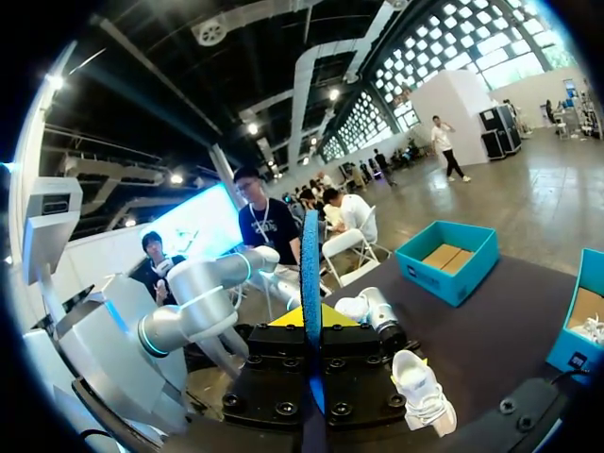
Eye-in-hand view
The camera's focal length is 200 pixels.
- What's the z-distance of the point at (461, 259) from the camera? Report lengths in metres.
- Looks like 0.69 metres.
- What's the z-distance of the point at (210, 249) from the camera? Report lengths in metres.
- Looks like 1.73 metres.
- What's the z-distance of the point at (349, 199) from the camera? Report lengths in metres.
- Looks like 2.34 metres.
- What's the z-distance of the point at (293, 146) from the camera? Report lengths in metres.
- Looks like 6.69 metres.
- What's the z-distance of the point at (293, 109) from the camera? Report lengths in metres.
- Looks like 5.50 metres.
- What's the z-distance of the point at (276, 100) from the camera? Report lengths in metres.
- Looks like 4.93 metres.
